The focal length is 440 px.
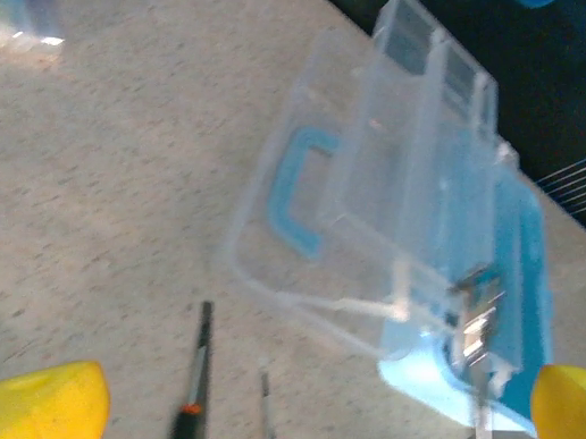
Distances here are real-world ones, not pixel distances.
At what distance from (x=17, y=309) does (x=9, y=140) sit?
0.101m

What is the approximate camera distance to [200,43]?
0.381 metres

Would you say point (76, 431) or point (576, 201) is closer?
point (76, 431)

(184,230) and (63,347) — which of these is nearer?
(63,347)

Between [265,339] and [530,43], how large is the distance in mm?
486

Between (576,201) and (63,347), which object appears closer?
(63,347)

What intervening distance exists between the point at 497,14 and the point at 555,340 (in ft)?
1.350

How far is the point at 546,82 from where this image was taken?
566mm

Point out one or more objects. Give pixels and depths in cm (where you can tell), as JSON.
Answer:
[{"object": "clear tool box", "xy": [403, 182]}, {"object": "speckled desk", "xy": [98, 216], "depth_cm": 27.9}]

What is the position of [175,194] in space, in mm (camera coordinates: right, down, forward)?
(-82, -17, 315)

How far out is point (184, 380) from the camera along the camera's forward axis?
0.891 feet

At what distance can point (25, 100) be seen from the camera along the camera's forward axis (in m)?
0.280

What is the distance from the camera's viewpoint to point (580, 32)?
1.660ft

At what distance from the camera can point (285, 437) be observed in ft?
0.967

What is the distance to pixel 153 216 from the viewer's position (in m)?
0.300

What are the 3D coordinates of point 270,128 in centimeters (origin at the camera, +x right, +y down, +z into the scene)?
(-1.9, -8.0, 39.2)

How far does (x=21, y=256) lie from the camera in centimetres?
24.7

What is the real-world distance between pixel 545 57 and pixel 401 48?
0.301 m
